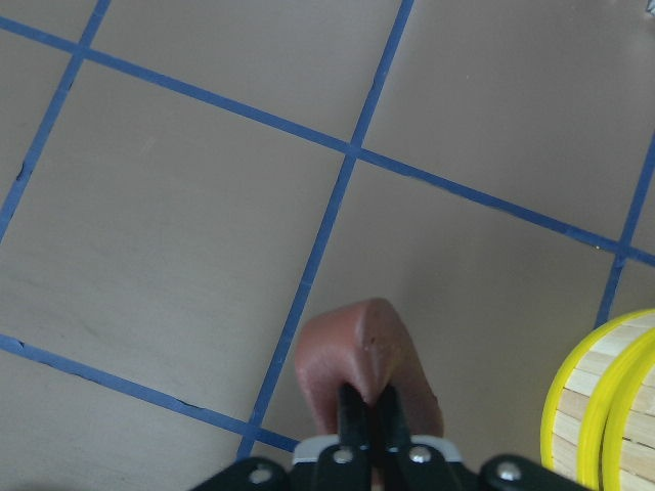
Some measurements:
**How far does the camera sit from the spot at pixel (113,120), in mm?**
386

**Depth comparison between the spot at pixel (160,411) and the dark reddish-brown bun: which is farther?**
spot at pixel (160,411)

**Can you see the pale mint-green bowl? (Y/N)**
N.

